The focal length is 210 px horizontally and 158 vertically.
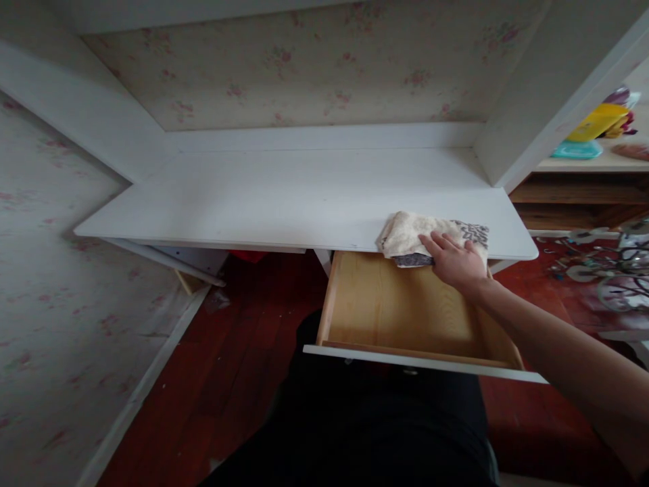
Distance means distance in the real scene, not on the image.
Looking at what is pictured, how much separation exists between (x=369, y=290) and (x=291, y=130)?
2.571ft

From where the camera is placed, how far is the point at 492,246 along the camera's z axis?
459 millimetres

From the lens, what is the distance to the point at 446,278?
35.6 centimetres

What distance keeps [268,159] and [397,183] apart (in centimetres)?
48.6

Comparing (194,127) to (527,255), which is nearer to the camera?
(527,255)

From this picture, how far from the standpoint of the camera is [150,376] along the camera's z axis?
1123mm

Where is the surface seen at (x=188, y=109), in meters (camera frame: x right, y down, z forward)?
(-0.472, -0.621, 0.769)

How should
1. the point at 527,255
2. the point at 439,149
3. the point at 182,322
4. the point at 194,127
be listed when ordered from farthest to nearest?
the point at 182,322, the point at 194,127, the point at 439,149, the point at 527,255

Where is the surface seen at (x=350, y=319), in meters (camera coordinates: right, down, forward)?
(0.071, 0.260, 0.539)

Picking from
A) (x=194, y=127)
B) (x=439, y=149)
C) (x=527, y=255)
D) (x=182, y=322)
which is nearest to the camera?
(x=527, y=255)

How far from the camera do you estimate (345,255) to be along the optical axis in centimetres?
65.7

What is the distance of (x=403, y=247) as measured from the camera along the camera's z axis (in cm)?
41.2

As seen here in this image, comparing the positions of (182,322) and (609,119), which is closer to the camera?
(609,119)

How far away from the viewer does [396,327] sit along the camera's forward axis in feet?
1.656

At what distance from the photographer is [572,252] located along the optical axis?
1.178 metres

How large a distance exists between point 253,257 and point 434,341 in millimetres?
1163

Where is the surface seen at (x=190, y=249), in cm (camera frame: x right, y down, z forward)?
(-65.5, 4.2, 108.9)

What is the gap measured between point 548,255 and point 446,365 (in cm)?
146.6

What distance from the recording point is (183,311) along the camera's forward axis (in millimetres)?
1272

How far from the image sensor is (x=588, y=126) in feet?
2.302

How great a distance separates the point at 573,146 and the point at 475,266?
1.036 m

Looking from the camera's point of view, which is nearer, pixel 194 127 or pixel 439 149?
pixel 439 149

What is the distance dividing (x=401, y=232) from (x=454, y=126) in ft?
2.006
